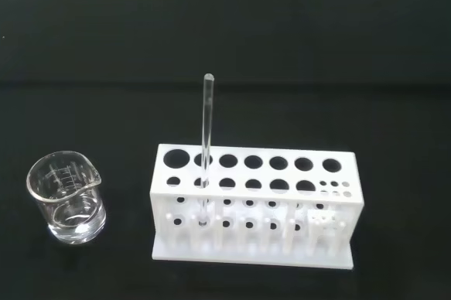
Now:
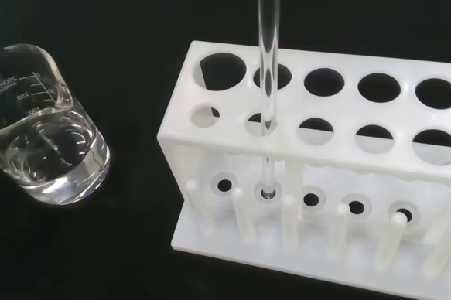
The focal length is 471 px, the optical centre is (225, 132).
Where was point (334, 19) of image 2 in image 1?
[227, 123]
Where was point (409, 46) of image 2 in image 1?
[269, 137]
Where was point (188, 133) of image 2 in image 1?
[166, 190]
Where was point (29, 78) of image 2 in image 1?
[63, 169]
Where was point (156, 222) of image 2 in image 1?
[140, 246]
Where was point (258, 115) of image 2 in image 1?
[199, 179]
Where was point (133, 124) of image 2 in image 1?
[116, 192]
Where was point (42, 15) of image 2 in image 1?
[39, 128]
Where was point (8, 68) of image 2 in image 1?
[54, 164]
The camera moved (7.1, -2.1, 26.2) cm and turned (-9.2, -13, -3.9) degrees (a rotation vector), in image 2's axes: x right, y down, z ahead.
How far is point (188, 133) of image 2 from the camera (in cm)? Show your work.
Same point in image 1: (166, 190)
Lens distortion: small
Corrected for the turn = (166, 190) rotated by (9.2, 13, 3.9) degrees = (272, 113)
Parallax in x = 272 − 188 = 84 px
Pixels from centre = 272 − 225 = 47 px
Depth = (focal length × move right − pixels from centre × move ahead) ÷ parallax = (471 × 7.1 − 47 × 26.2) ÷ 84 = (3344.1 − 1231.4) ÷ 84 = 2112.7 ÷ 84 = 25.2 cm
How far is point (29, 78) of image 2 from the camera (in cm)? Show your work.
Same point in image 1: (63, 169)
Lens distortion: small
Corrected for the turn = (63, 169) rotated by (9.2, 13, 3.9) degrees = (176, 86)
Parallax in x = 176 − 29 = 147 px
Pixels from centre = 176 − 225 = -49 px
Depth = (focal length × move right − pixels from centre × move ahead) ÷ parallax = (471 × 7.1 − (-49) × 26.2) ÷ 147 = (3344.1 − (-1283.8)) ÷ 147 = 4627.9 ÷ 147 = 31.5 cm
